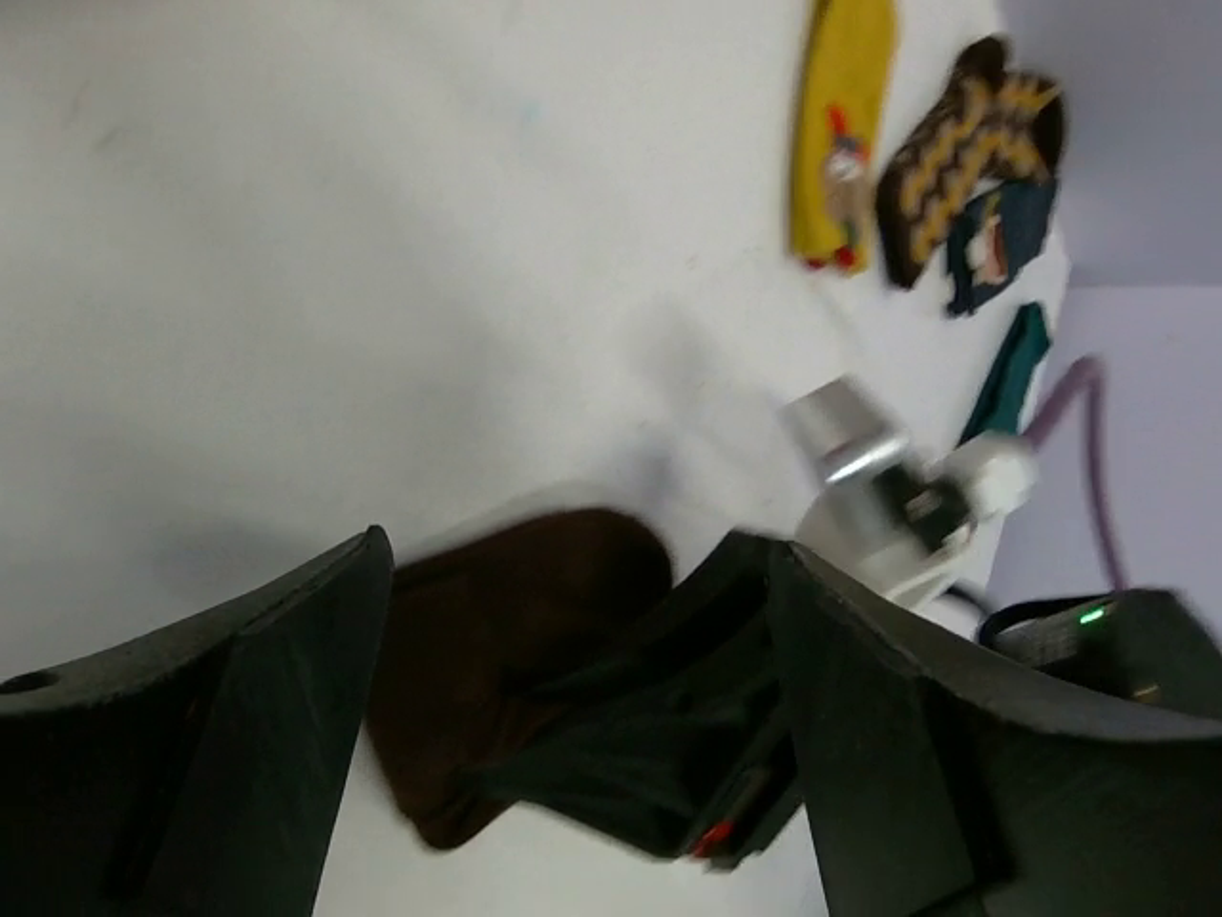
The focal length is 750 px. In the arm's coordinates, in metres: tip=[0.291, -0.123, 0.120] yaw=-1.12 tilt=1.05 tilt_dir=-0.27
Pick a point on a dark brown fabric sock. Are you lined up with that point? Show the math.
Dark brown fabric sock: at (510, 610)
Spot straight below the gripper: (320, 482)
Offset right in the picture ≈ 0.058 m
Offset up in the picture ≈ -0.050 m
Picture right, in the arm's axes = (cos(yaw), sin(yaw)) = (cos(-1.12), sin(-1.12)) = (0.436, -0.900)
Picture up, in the arm's axes = (-sin(yaw), cos(yaw)) = (0.900, 0.436)
Move = offset right · picture right + offset up · picture up = 0.058 · (0.436, -0.900) + (-0.050) · (0.900, 0.436) = (-0.020, -0.074) m
New position = tip + move = (0.291, -0.123) + (-0.020, -0.074) = (0.271, -0.197) m
Length of the move = √((-0.020)² + (-0.074)²) = 0.077 m
Lined up (within 0.02 m)? 0.077 ≥ 0.02, so no
